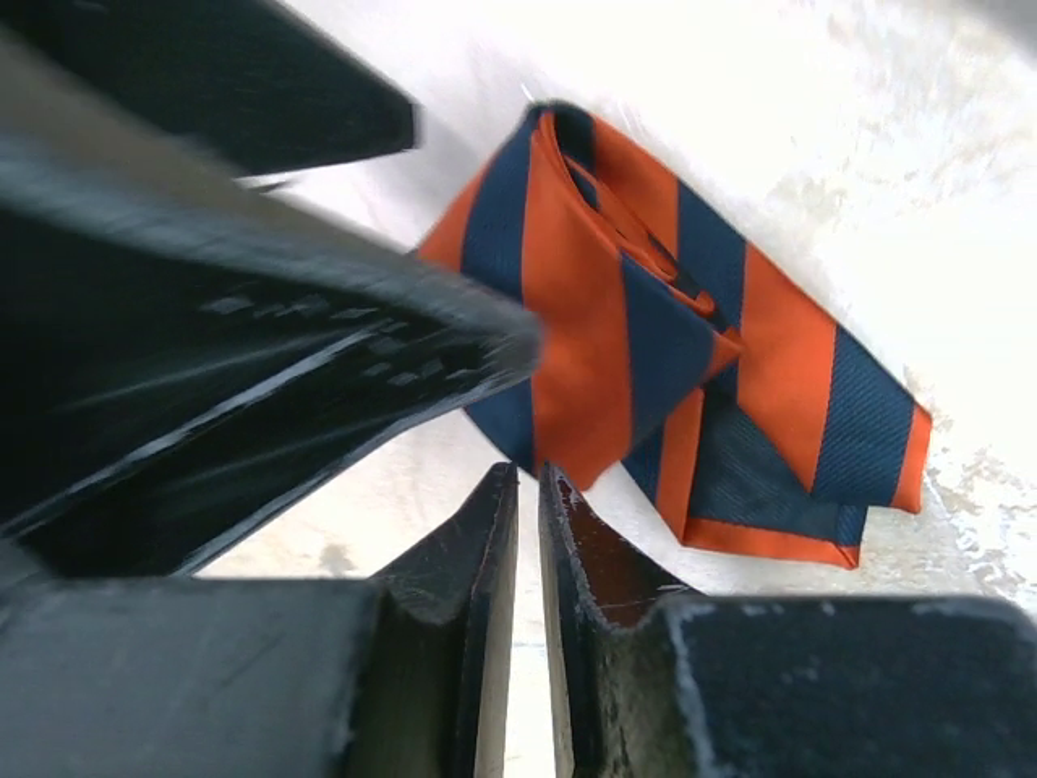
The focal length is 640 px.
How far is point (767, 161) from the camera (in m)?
0.173
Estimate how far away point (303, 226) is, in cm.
7.4
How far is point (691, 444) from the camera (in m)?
0.181
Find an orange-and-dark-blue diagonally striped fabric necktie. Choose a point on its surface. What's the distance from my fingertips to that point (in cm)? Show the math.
Where the fingertips would meet: pixel (525, 475), depth ≈ 14.9 cm
Orange-and-dark-blue diagonally striped fabric necktie: pixel (692, 371), depth ≈ 14.4 cm
Forward = object depth - fingertip depth = 14.4 - 14.9 = -0.5 cm
Right of the fingertips ≈ 3.8 cm
Down from the fingertips ≈ -2.4 cm
Total distance = √(forward² + right² + down²) = √((-0.5)² + 3.8² + (-2.4)²) = 4.5 cm
